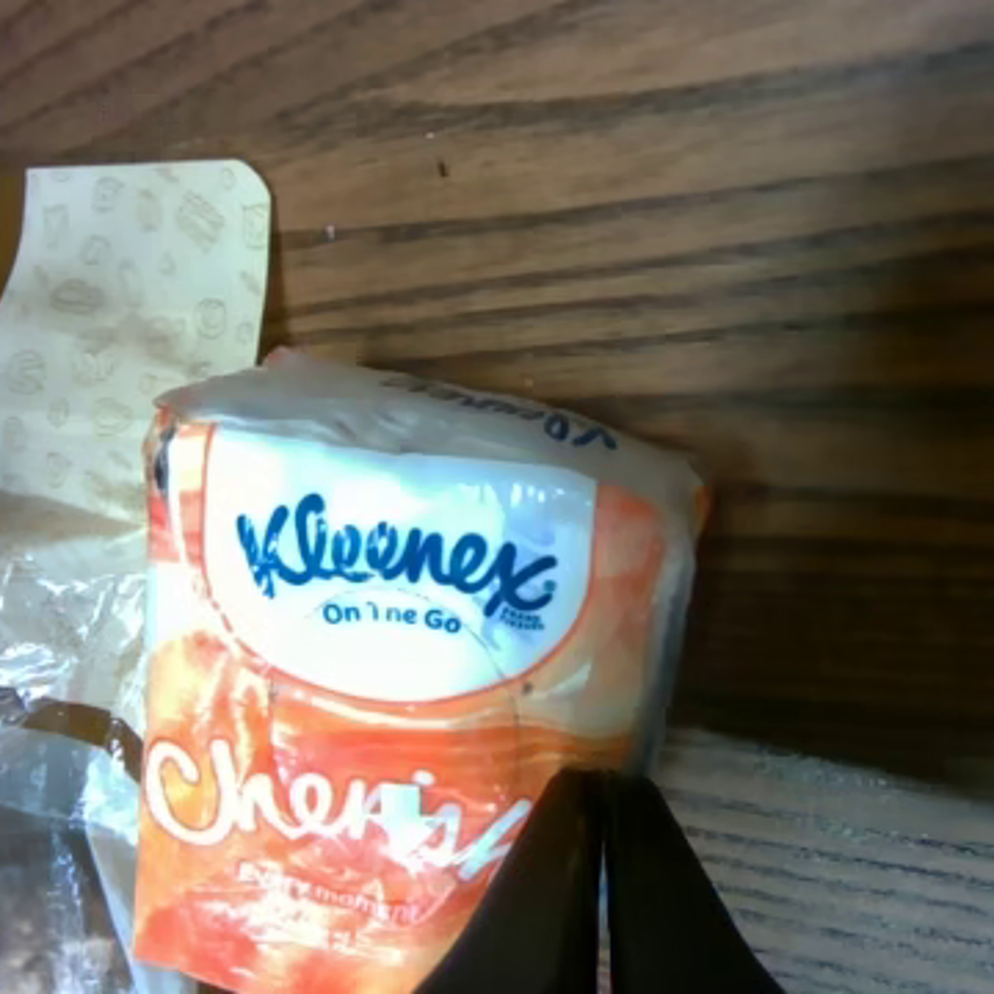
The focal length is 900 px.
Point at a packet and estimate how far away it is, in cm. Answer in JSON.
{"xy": [421, 539], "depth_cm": 8.4}
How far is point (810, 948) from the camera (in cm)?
10.9
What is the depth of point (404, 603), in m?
0.086
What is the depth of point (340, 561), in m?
0.086
